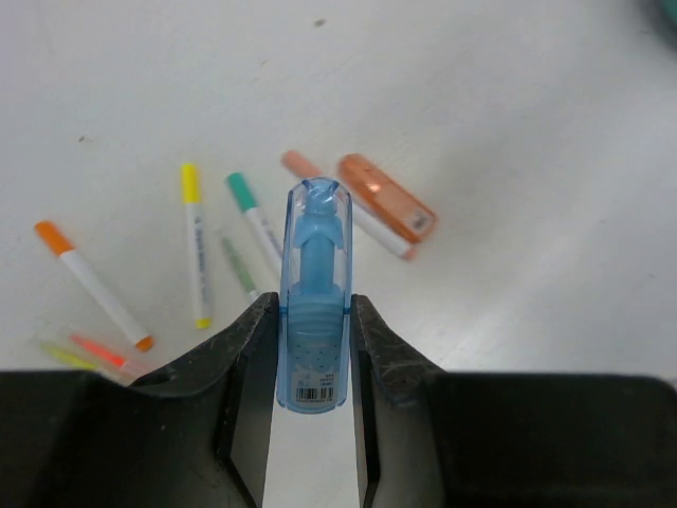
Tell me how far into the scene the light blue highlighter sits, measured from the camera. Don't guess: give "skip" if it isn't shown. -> About 13.9 centimeters from the camera.
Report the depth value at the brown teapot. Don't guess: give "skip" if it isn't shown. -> skip
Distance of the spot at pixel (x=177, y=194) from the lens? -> I'd say 31.5 centimeters.
